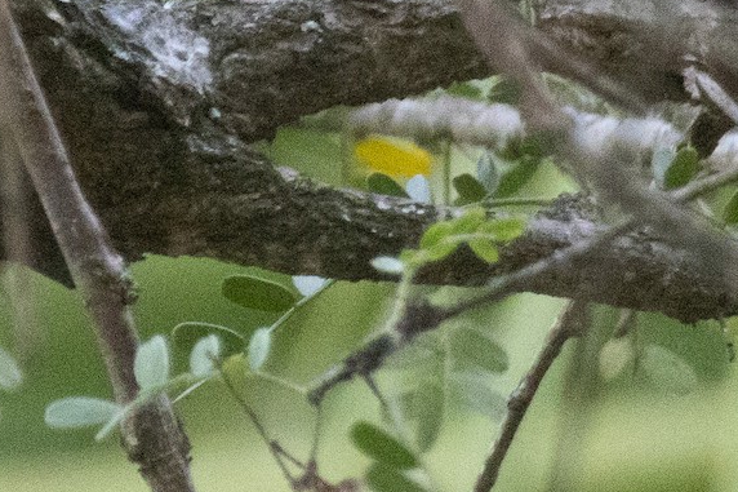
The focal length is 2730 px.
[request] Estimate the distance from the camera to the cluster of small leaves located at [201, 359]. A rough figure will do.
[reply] 499 millimetres
